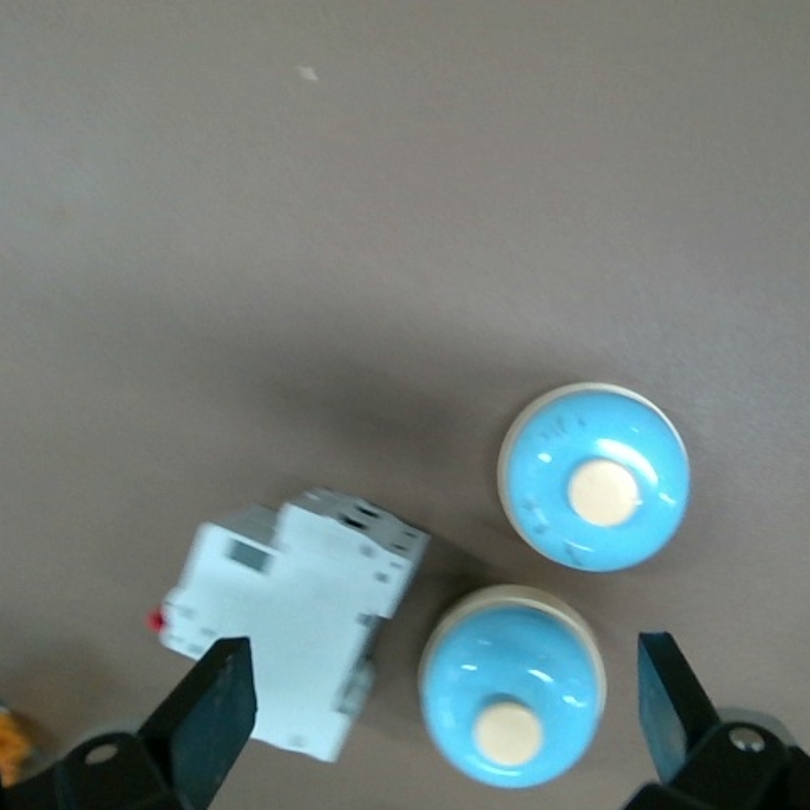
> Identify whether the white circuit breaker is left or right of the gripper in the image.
left
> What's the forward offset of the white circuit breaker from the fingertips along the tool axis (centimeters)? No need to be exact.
4
